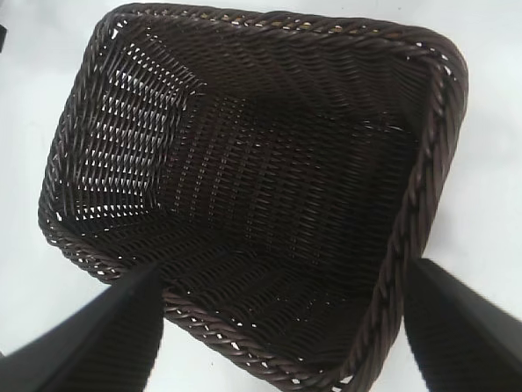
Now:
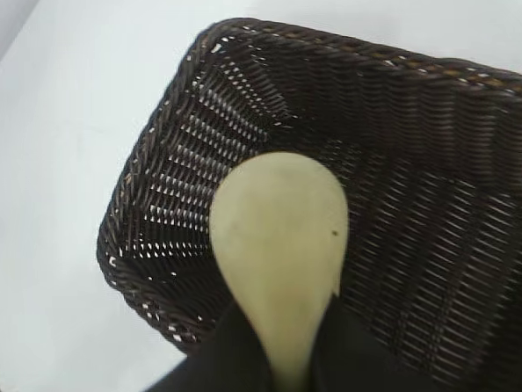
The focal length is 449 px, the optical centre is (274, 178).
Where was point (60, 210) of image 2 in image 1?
[29, 199]
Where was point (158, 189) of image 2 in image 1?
[86, 162]
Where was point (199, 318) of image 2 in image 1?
[119, 257]
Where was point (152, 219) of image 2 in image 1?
[85, 188]
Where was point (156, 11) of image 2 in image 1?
[89, 10]
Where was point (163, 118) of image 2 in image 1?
[76, 101]
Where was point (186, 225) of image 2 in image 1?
[119, 190]
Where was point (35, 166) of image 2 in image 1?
[5, 165]
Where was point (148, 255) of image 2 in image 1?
[84, 217]
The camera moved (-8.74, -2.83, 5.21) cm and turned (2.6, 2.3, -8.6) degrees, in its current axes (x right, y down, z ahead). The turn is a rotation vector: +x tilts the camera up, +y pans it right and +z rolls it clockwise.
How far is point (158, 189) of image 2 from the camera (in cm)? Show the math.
Match in image 1: (86, 162)
Lens distortion: small
With the camera's turn undone = (86, 162) rotated by (-2.6, -2.3, 8.6) degrees = (68, 152)
Disparity in x = 68 − 158 = -90 px
Pixels from centre = 68 − 274 = -206 px
Depth = (focal length × move right − pixels from centre × move ahead) / disparity = (449 × (-8.74) − (-206) × 5.21) / (-90) = (-3924.26 − (-1073.26)) / (-90) = -2851 / (-90) = 31.7 cm
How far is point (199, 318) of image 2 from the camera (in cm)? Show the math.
Match in image 1: (119, 257)
Lens distortion: small
With the camera's turn undone = (119, 257) rotated by (-2.6, -2.3, 8.6) degrees = (85, 253)
Disparity in x = 85 − 199 = -114 px
Pixels from centre = 85 − 274 = -189 px
Depth = (focal length × move right − pixels from centre × move ahead) / disparity = (449 × (-8.74) − (-189) × 5.21) / (-114) = (-3924.26 − (-984.69)) / (-114) = -2939.57 / (-114) = 25.8 cm
